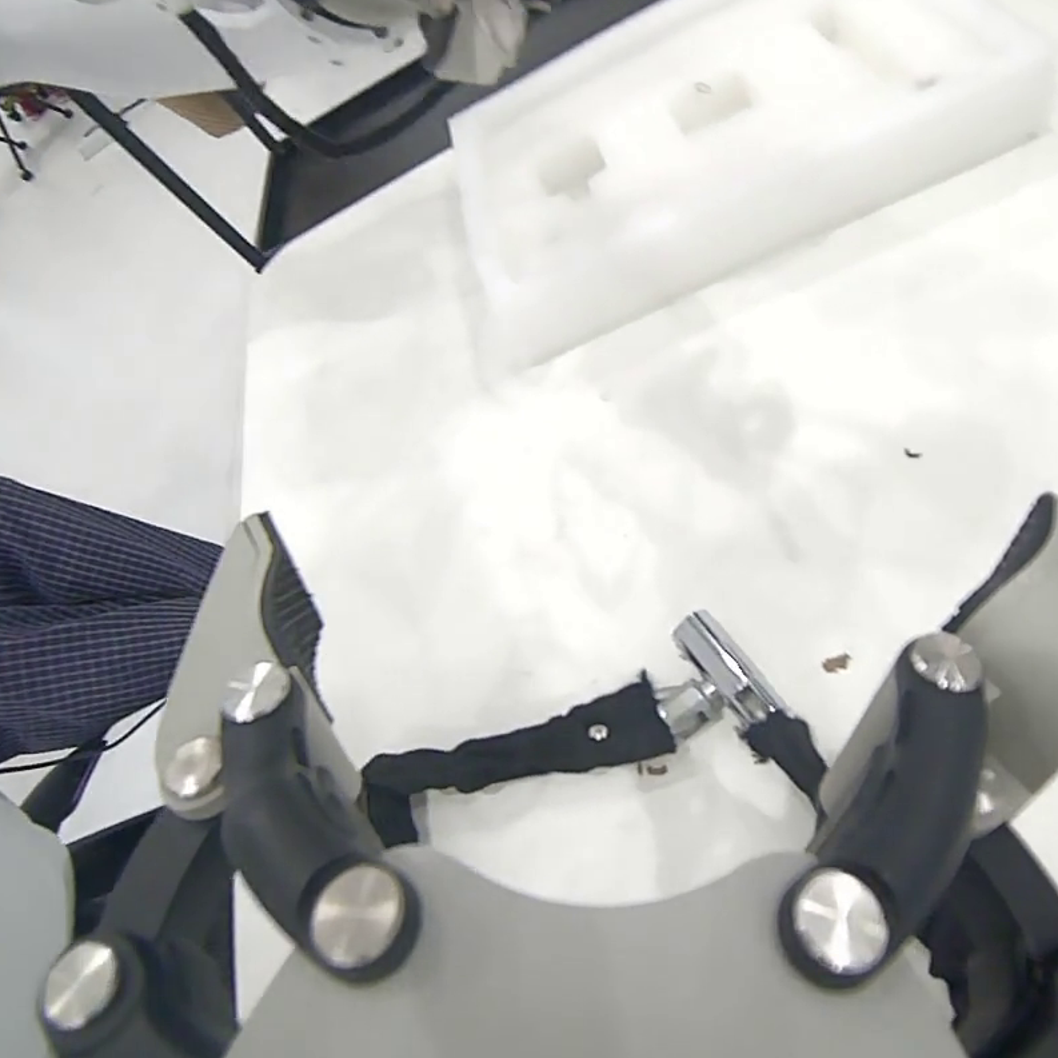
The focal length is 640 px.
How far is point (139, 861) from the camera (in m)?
0.075
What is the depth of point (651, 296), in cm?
34.6
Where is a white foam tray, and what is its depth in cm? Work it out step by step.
Location: (755, 178)
Edge pixels: (467, 242), (994, 3)
Size in the image = sqrt((994 - 467)^2 + (242 - 3)^2) = 579 px
True size ≈ 31.0 cm
Depth = focal length * true size / size in the image = 640 * 31.0 / 579 = 34.3 cm
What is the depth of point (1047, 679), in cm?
7.2
